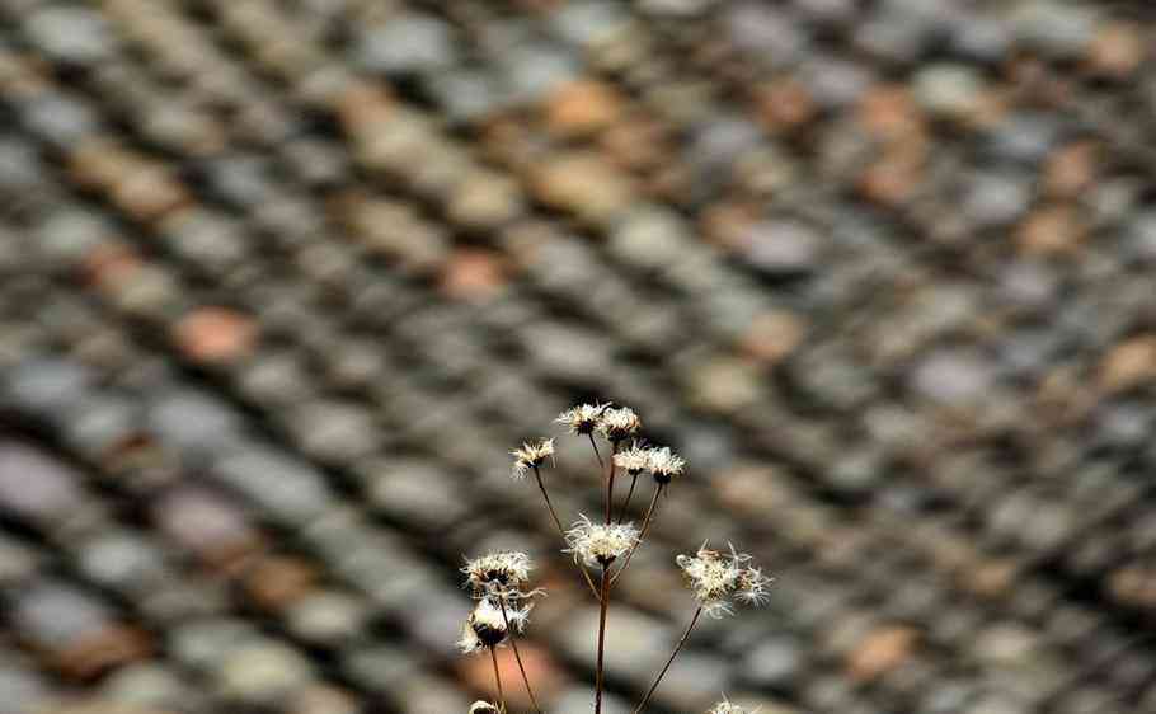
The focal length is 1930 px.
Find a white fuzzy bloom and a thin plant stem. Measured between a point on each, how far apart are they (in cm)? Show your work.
White fuzzy bloom: pixel (723, 579), depth ≈ 41.9 cm
Thin plant stem: pixel (562, 529), depth ≈ 45.2 cm
Offset across the image ≈ 3.6 cm
Depth offset = 45.2 - 41.9 = 3.3 cm
Total distance = sqrt(offset across the image^2 + depth offset^2) = sqrt(3.6^2 + 3.3^2) = 4.9 cm
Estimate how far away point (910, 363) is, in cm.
48.7
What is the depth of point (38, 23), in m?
0.435
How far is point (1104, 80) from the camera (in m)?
0.501
